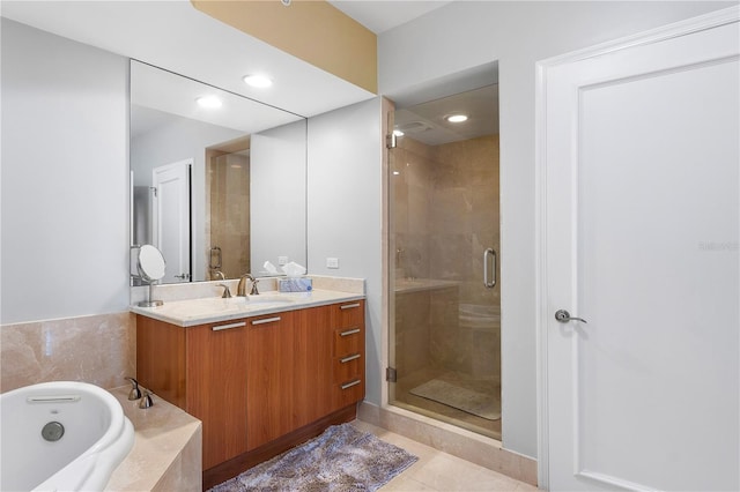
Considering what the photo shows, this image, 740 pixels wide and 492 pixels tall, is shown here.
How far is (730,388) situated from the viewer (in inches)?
60.7

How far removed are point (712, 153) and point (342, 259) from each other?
6.99ft

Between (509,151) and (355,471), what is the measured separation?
194 cm

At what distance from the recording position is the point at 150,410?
1.79 meters

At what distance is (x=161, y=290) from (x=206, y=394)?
780 mm

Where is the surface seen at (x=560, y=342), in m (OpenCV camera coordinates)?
(0.95, 0.48, 1.91)

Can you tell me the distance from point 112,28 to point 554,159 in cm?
225

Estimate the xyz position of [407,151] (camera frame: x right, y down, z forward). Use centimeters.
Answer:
(28, -69, 283)

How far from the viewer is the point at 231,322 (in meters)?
1.96

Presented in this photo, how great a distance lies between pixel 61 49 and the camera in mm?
1923

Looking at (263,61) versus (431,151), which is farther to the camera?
(431,151)

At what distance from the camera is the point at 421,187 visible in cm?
285

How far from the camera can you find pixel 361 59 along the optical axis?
258cm

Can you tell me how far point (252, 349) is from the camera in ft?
6.75

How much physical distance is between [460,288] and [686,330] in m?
1.24

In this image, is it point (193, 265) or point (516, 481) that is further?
point (193, 265)

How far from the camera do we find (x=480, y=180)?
2549mm

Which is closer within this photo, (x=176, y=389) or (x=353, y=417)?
(x=176, y=389)

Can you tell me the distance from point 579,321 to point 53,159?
270cm

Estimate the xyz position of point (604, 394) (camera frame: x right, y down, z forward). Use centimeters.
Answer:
(110, 70, 180)

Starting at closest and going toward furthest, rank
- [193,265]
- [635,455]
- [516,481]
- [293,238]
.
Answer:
[635,455] < [516,481] < [193,265] < [293,238]

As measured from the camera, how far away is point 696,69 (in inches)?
63.5

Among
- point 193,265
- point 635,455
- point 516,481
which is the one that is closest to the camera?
point 635,455
